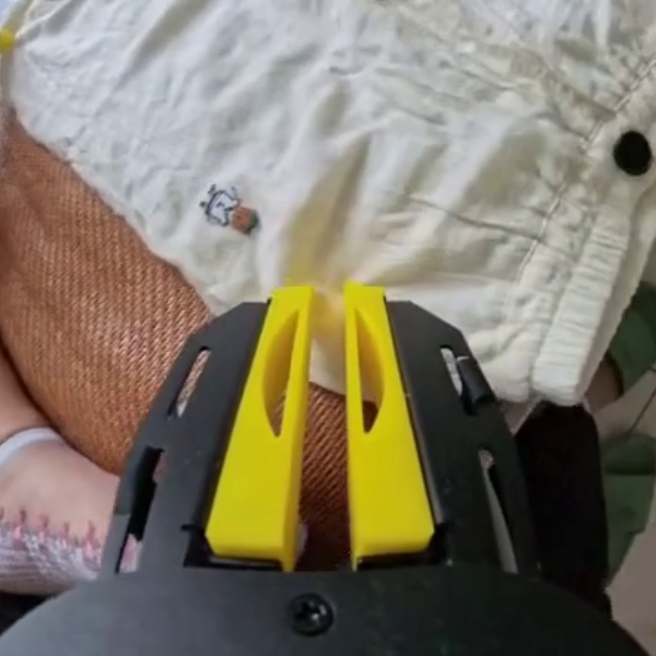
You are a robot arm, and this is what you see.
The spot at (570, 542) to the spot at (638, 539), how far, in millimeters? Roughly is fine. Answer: About 491 mm.
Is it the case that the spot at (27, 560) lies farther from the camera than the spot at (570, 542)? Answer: No.
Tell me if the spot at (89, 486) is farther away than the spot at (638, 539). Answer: No.
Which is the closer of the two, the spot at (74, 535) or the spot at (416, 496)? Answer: The spot at (416, 496).
